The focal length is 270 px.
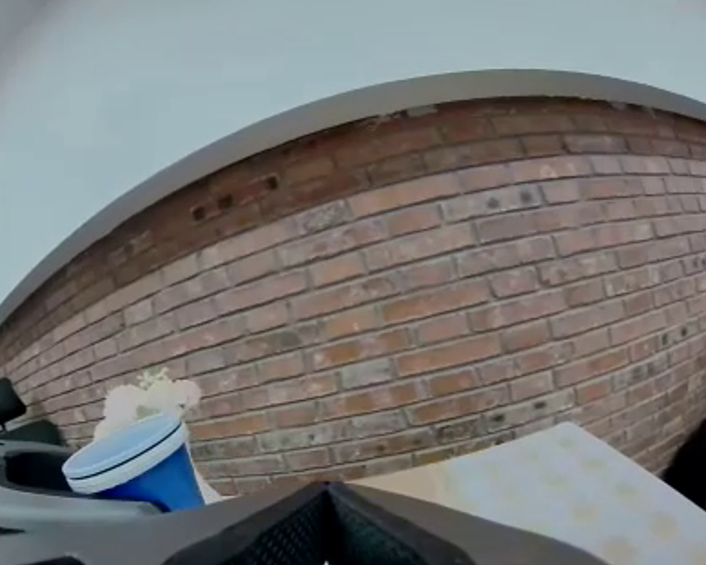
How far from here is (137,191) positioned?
0.502 metres

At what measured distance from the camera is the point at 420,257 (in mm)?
575

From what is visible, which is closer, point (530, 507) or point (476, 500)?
point (530, 507)

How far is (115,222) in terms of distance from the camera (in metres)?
0.559

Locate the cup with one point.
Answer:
(140, 469)

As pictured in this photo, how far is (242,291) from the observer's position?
1.950 ft

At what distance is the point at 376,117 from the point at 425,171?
16.6 centimetres

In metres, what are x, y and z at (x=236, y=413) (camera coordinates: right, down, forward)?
(-0.283, 0.310, 0.576)

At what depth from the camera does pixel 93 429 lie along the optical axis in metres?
0.606

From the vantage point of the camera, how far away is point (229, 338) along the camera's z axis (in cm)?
58.9

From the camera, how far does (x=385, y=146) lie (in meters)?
0.596

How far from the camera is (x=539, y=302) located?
552mm

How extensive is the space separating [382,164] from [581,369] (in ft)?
2.134

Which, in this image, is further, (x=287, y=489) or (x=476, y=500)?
(x=476, y=500)

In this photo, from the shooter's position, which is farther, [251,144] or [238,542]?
[251,144]

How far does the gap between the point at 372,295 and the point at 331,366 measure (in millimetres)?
177

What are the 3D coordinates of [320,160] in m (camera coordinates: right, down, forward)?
(-0.068, -0.270, 0.603)

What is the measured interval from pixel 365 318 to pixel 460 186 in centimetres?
34.8
